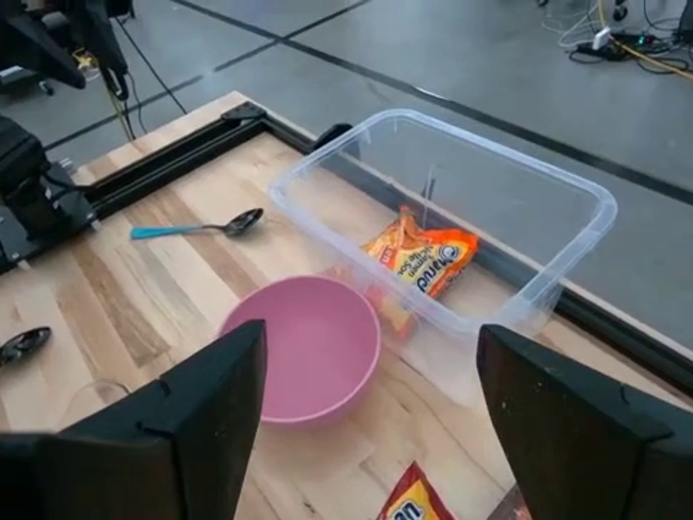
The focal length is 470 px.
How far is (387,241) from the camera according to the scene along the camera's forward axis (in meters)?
0.524

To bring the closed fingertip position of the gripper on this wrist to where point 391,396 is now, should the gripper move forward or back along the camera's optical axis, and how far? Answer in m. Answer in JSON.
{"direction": "forward", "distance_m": 0.332}

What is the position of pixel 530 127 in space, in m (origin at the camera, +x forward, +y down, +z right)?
(2.340, -0.650, 0.903)

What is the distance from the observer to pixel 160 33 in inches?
153.40

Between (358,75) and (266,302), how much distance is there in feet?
8.931

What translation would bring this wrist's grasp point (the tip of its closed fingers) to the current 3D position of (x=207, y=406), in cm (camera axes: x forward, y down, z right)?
(-4.1, 0.2, -2.7)

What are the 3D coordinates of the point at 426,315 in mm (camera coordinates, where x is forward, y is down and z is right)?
(322, 38, 54)

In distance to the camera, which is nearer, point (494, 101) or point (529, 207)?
point (529, 207)

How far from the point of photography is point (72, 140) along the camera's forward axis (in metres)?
2.801

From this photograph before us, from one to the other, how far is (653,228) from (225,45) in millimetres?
3075

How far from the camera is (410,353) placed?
46.6 cm

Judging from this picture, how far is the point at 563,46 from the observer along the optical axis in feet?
9.424

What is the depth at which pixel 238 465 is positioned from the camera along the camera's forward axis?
0.280ft

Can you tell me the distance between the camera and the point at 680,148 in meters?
2.103

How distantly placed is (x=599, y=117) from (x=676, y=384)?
90.14 inches

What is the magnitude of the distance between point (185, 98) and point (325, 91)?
93.3 centimetres

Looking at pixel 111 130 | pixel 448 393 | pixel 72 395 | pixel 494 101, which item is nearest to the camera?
pixel 448 393

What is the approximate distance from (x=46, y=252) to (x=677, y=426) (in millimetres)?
754

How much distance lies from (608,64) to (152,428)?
10.554ft

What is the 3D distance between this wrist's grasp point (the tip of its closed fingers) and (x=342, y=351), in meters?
0.354

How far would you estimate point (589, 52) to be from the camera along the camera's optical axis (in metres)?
2.792

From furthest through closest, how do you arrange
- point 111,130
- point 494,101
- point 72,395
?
point 111,130 > point 494,101 > point 72,395

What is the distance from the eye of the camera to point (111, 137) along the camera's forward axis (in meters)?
2.762

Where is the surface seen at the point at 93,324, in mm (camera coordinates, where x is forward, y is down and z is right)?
(548, 77, -302)

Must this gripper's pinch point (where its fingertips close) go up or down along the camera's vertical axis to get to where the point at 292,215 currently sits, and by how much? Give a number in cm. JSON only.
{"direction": "up", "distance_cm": 5.8}

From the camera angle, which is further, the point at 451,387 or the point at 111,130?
the point at 111,130

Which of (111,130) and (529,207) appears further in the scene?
(111,130)
